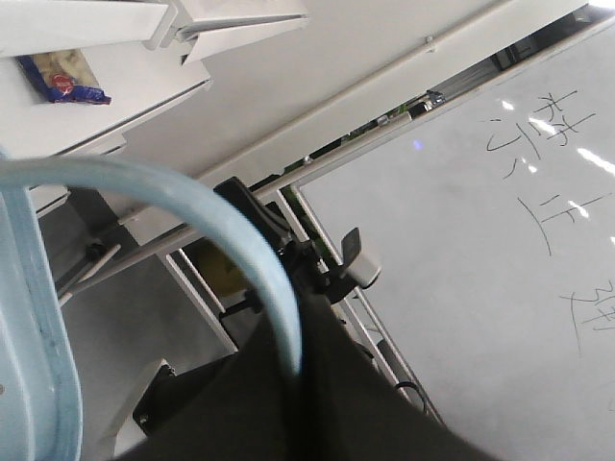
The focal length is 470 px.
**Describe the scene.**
The view is tilted and shows a room with white surfaces, some black equipment and a pale wall or board with dark handwritten marks. A curved light blue rim and side sweep across the left and middle of the photo. A small shiny packet lies on a white surface at the upper left.

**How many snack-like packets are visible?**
There is one small, shiny packet in view.

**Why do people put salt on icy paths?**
To melt the ice

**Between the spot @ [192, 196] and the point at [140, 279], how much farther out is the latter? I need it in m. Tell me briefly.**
About 1.69 m further away.

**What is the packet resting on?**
It is resting on a flat white surface.

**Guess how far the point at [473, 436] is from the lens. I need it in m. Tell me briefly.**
Somewhere near 1.32 m.

